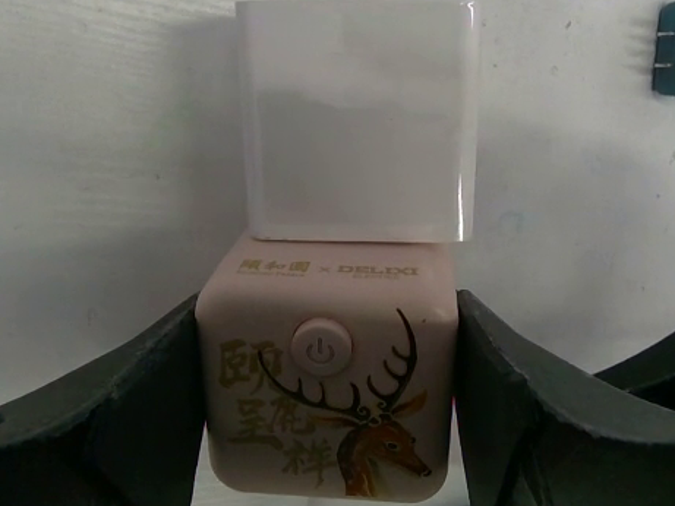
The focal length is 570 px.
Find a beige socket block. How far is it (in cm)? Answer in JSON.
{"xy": [293, 430], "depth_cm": 12.0}
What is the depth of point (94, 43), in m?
0.147
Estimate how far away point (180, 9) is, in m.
0.155
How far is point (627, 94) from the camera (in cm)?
25.3
